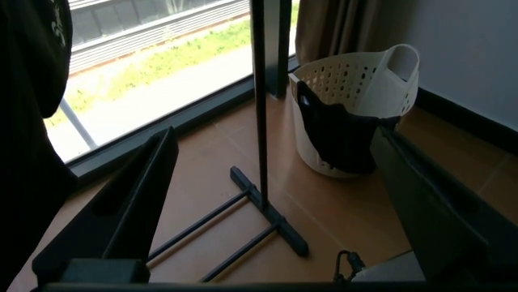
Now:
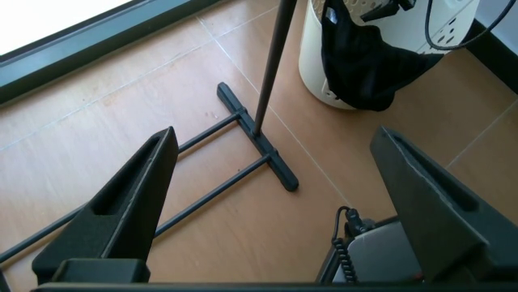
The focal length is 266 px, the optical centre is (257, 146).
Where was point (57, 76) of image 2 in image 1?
[103, 175]
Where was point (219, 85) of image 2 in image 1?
[231, 169]
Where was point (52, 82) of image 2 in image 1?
[99, 180]
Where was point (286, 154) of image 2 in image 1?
[294, 221]
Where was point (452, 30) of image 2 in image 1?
[407, 101]
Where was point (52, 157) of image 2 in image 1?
hidden
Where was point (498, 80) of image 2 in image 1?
[481, 141]
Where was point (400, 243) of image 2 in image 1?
[402, 278]
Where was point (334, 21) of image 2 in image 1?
[307, 104]
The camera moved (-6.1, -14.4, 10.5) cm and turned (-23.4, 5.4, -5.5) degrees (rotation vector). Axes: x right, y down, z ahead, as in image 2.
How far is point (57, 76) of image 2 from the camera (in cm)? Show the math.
In image 1: (103, 175)
Lens distortion: small
With the camera's turn undone = (103, 175) rotated by (23.4, -5.4, 5.5) degrees = (61, 44)
Disparity in y = 44 - 76 = -32 px
Pixels from centre = 44 - 146 = -102 px
Depth = (focal length · move down - pixels from centre · move ahead) / disparity = (266 · (-14.4) - (-102) · 10.5) / (-32) = (-3830.4 - (-1071)) / (-32) = -2759.4 / (-32) = 86.2 cm
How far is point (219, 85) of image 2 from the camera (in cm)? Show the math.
In image 1: (231, 169)
Lens distortion: small
With the camera's turn undone = (231, 169) rotated by (23.4, -5.4, 5.5) degrees = (206, 53)
Disparity in y = 53 - 85 = -32 px
Pixels from centre = 53 - 146 = -93 px
Depth = (focal length · move down - pixels from centre · move ahead) / disparity = (266 · (-14.4) - (-93) · 10.5) / (-32) = (-3830.4 - (-976.5)) / (-32) = -2853.9 / (-32) = 89.2 cm
